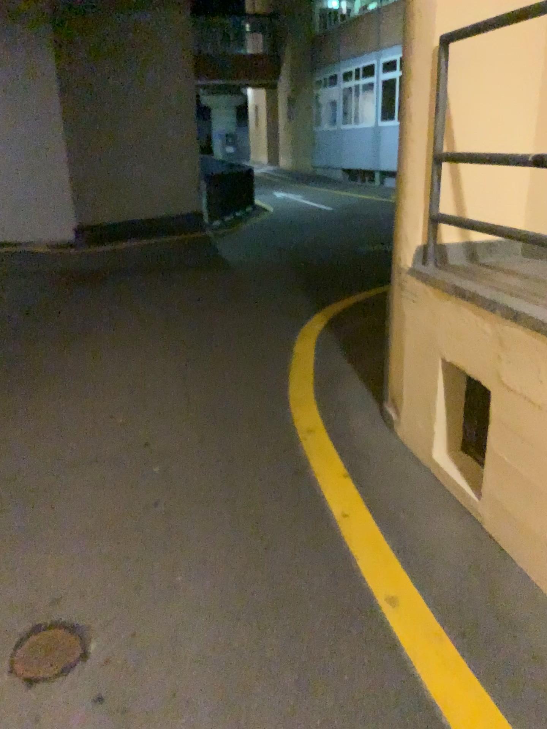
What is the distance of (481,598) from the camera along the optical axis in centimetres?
204

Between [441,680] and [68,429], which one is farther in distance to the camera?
[68,429]

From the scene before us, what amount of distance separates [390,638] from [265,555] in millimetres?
570

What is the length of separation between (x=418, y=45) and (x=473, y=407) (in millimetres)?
1540

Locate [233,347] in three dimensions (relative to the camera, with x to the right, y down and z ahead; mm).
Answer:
(-285, -67, 4520)

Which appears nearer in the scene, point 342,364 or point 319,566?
point 319,566

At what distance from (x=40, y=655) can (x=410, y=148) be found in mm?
2428

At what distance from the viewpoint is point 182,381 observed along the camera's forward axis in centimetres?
394

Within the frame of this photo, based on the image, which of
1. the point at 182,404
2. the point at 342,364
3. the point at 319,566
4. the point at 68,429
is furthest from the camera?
the point at 342,364

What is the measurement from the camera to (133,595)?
2.09m

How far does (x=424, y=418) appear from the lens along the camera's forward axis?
2.93 meters

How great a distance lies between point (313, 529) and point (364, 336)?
2.44 meters

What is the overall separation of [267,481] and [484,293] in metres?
1.24

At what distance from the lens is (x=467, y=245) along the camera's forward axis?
2.81 m

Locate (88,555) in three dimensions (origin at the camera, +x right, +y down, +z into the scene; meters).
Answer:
(-0.69, 0.74, 2.30)

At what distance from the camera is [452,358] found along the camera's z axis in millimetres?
2533

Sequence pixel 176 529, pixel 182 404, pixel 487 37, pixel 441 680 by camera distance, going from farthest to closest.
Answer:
pixel 182 404
pixel 487 37
pixel 176 529
pixel 441 680

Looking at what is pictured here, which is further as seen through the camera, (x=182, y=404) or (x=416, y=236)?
(x=182, y=404)

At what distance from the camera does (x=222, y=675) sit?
69.7 inches

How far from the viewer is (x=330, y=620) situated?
6.43ft

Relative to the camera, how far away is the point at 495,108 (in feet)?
8.89

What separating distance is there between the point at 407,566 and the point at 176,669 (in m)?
0.88

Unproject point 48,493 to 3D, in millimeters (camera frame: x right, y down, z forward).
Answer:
(-989, 602, 2715)
